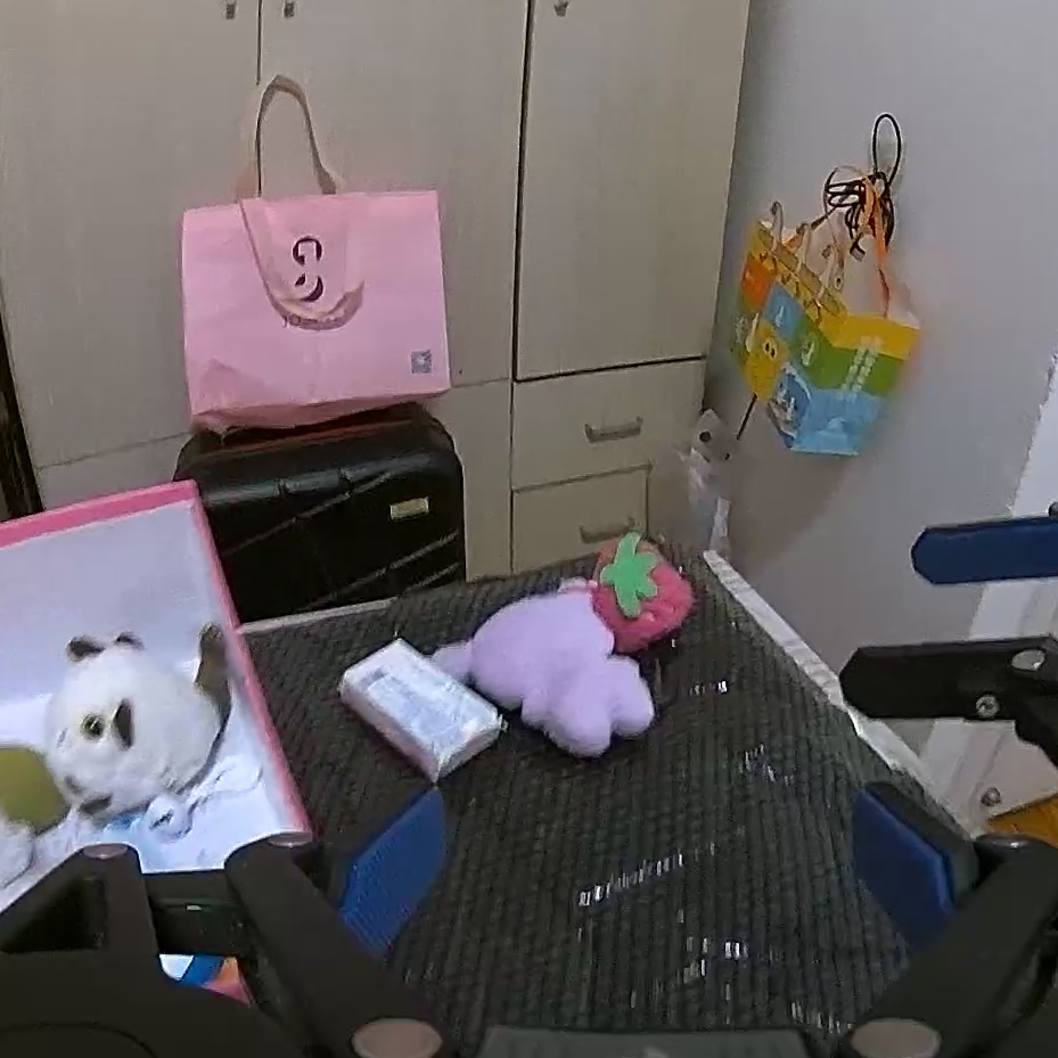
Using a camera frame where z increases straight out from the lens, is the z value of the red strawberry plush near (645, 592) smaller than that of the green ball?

No

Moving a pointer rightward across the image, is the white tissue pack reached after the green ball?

Yes

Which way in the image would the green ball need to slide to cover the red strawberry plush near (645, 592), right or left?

Right

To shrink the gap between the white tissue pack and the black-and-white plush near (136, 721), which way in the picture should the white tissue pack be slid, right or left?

Left

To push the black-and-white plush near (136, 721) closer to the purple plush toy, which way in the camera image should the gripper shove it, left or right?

Right

